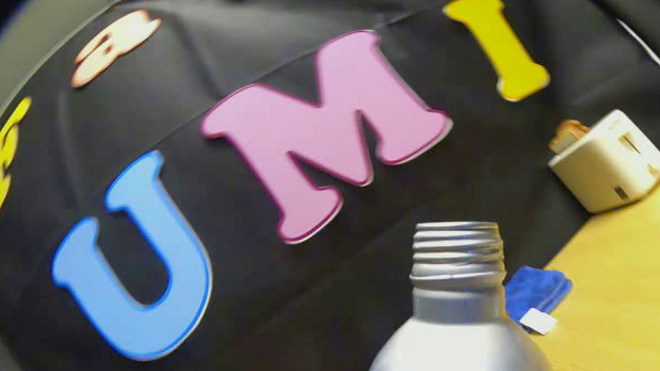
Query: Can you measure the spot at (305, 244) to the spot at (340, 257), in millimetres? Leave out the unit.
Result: 63
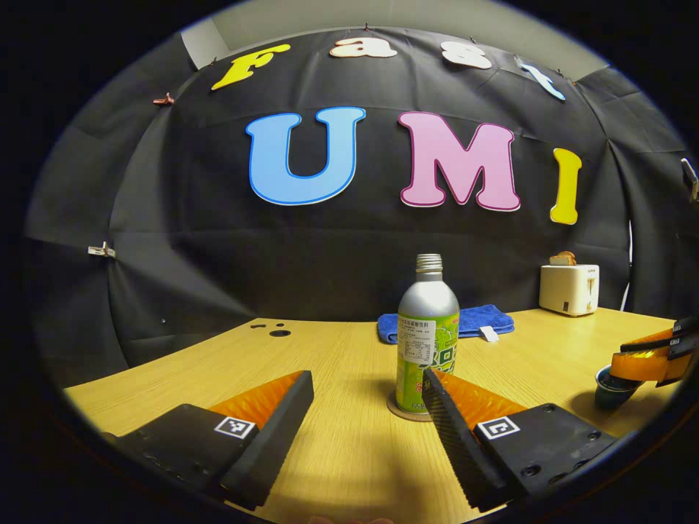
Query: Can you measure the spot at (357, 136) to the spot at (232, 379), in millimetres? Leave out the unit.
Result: 645
